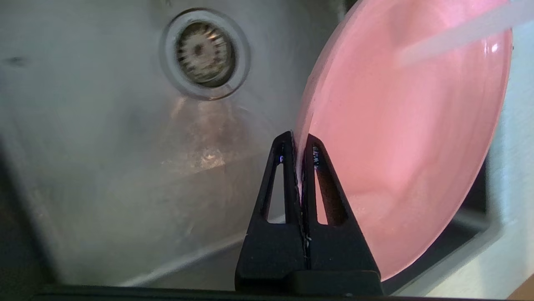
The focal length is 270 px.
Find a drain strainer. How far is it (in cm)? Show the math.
Position in the image: (204, 53)
Edges: (205, 20), (205, 88)
Size in pixels = 88 - 20 = 68 px
Physical size ≈ 8.8 cm
Depth = focal length * physical size / size in pixels = 270 * 8.8 / 68 = 34.9 cm
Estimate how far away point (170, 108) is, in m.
0.35
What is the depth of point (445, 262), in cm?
30.7
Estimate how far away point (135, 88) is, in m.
0.33
